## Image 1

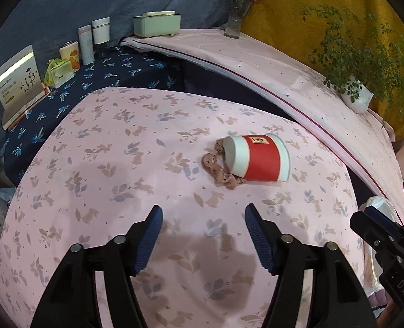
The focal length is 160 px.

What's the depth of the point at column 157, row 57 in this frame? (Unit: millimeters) 526
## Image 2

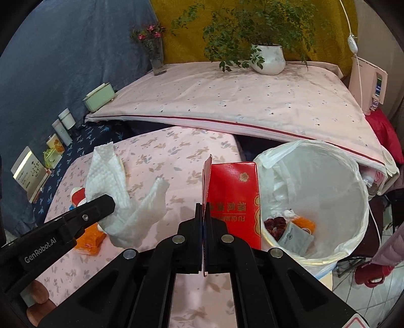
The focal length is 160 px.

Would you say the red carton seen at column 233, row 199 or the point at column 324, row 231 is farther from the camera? point at column 324, row 231
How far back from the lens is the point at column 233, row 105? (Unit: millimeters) 384
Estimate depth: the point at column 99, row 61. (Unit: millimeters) 683
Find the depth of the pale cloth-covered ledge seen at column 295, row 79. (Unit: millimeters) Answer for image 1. 443
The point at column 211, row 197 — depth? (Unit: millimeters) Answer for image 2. 129
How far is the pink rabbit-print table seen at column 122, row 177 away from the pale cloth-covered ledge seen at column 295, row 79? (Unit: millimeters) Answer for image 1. 584
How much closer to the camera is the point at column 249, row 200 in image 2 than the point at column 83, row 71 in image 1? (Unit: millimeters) 317
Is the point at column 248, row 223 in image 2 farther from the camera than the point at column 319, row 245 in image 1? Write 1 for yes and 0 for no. 0
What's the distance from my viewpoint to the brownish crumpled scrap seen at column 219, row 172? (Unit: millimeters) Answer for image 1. 205
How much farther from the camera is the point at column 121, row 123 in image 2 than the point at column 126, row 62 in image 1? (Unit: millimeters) 240
